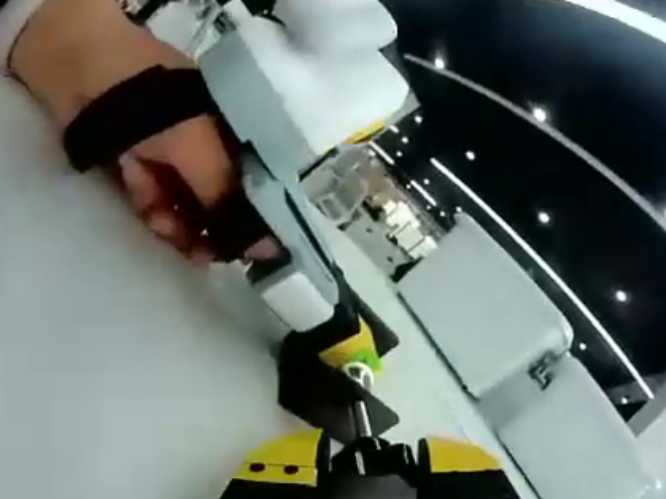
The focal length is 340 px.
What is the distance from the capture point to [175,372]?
3.98 inches

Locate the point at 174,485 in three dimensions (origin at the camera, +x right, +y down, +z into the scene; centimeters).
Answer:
(-4.6, 6.2, 6.6)

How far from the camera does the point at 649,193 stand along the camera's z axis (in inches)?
75.20

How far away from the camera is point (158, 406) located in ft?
0.276

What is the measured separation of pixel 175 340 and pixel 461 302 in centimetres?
74.0

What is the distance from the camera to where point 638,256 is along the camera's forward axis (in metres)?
2.517

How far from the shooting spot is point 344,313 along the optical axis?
0.491 ft

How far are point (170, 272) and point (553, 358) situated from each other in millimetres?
813

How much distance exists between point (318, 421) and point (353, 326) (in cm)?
4.8

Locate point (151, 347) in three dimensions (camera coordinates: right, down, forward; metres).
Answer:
(-0.063, 0.032, 0.100)

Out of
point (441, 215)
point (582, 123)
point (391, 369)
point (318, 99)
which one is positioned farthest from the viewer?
point (441, 215)

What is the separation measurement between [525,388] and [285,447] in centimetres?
77.3

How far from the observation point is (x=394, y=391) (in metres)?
0.285

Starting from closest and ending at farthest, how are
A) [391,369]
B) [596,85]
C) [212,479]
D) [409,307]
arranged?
[212,479] → [391,369] → [409,307] → [596,85]

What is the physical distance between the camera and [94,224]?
0.110 meters

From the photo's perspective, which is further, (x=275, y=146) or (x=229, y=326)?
(x=229, y=326)

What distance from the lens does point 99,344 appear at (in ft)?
0.264

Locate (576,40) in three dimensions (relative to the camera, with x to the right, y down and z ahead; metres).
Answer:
(1.829, -1.731, 1.734)

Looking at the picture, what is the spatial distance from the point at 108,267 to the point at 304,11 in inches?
4.45

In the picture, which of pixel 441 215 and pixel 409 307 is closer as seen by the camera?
pixel 409 307

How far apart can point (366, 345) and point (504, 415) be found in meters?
0.681

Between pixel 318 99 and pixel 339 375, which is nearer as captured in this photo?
pixel 318 99

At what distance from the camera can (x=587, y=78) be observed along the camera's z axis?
1907mm
